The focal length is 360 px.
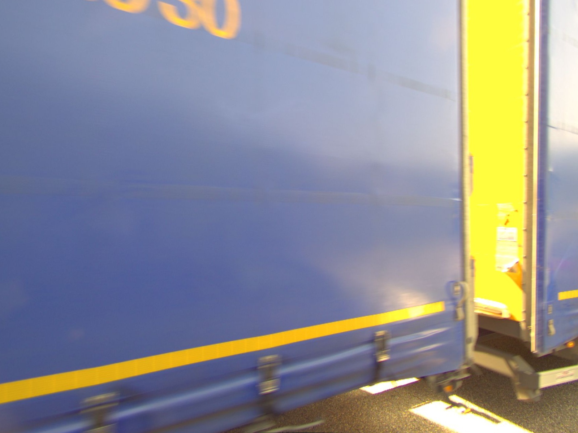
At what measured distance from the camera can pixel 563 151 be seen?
98.0 inches

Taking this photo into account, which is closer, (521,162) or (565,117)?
(565,117)

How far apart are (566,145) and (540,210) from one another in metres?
0.51

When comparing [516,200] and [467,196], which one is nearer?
[467,196]

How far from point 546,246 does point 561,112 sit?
100 cm

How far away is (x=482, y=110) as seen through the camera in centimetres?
210

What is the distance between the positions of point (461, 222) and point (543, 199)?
1299mm

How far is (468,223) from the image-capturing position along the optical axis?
2.05 metres

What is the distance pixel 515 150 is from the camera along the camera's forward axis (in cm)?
286

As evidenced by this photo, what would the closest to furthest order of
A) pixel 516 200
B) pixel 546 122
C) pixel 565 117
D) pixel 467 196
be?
pixel 467 196 < pixel 565 117 < pixel 546 122 < pixel 516 200

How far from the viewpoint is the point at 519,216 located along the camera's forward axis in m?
2.84

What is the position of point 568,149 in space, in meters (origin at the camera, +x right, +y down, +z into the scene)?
(2.14, -0.47, 2.46)

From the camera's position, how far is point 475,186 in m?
2.08

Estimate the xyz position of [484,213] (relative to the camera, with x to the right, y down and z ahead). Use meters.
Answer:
(1.28, -0.02, 2.10)

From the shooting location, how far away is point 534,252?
283 cm

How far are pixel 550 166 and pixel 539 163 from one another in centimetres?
9

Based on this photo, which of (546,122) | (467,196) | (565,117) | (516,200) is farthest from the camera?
(516,200)

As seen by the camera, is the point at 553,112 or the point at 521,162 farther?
the point at 521,162

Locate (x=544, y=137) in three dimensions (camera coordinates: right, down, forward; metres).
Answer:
(2.13, -0.61, 2.67)

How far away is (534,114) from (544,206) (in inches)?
28.8

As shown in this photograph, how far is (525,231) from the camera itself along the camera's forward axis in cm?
279

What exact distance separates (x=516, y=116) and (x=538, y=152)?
0.38 metres

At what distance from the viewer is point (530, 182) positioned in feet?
9.05
